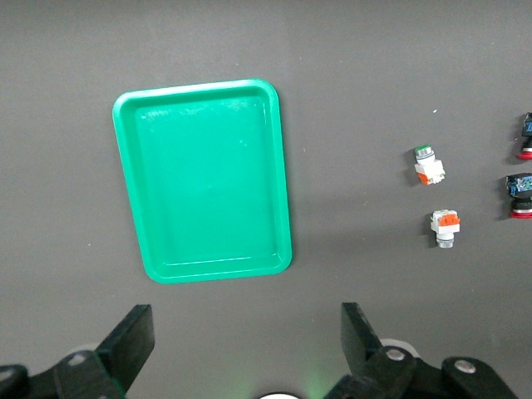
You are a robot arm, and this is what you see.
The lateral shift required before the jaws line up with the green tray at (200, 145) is 106 mm to the left.
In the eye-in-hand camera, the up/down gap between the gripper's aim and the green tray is 125 mm up.
